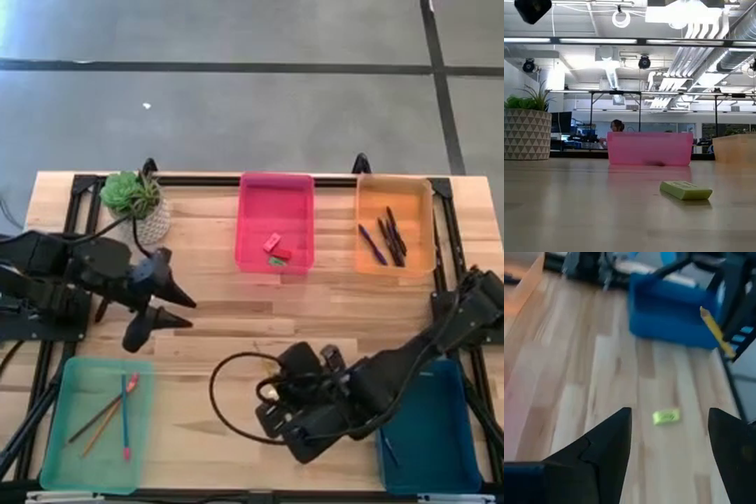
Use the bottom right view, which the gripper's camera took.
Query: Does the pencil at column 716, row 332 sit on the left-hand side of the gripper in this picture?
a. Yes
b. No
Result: b. No
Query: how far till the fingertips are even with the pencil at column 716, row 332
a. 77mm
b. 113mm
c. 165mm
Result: c. 165mm
